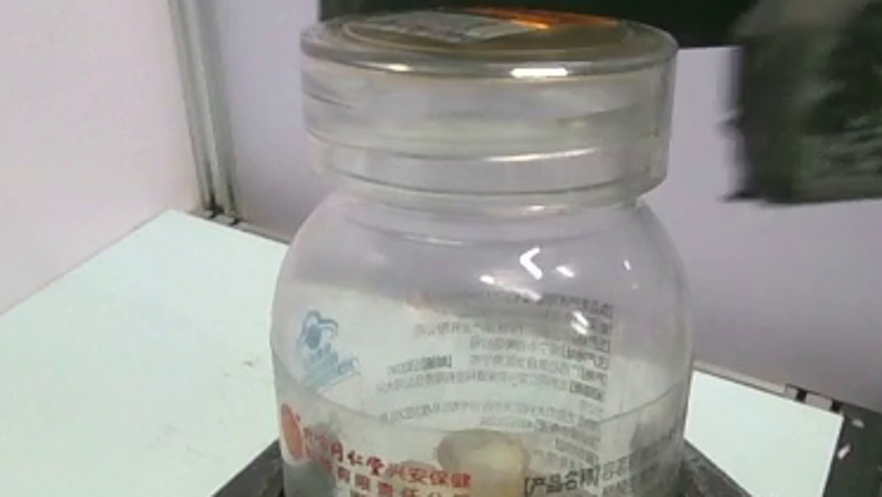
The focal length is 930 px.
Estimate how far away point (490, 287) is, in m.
0.10
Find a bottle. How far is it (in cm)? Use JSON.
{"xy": [481, 330], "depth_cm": 10.3}
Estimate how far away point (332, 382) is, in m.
0.11
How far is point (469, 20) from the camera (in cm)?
11.7
